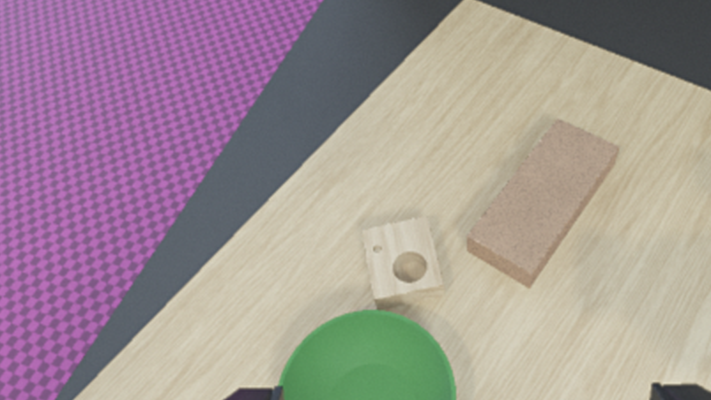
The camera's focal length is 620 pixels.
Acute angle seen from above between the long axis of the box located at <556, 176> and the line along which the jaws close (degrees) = 52
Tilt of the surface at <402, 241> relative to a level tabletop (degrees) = 1
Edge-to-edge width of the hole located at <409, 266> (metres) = 0.026
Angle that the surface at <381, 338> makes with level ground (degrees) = 49
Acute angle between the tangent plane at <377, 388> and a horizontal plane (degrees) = 0
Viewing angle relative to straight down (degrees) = 34
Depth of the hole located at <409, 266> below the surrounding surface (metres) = 0.018
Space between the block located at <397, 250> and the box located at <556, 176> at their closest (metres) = 0.025
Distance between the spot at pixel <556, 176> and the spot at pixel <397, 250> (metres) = 0.139
